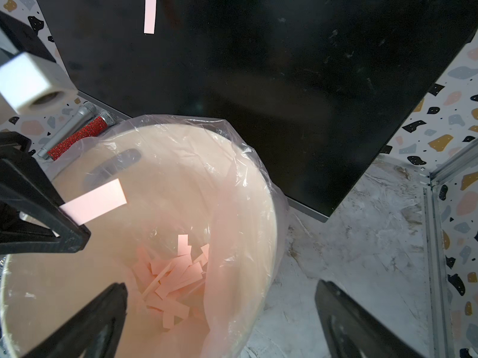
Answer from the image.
Q1. Looking at the narrow pink sticky note seen at column 100, row 200, how wide is it (cm)? Format: JSON
A1. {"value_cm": 1.9}

Q2. How far away from the viewer does the narrow pink sticky note seen at column 100, row 200 sit (cm)? Format: JSON
A2. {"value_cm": 15.3}

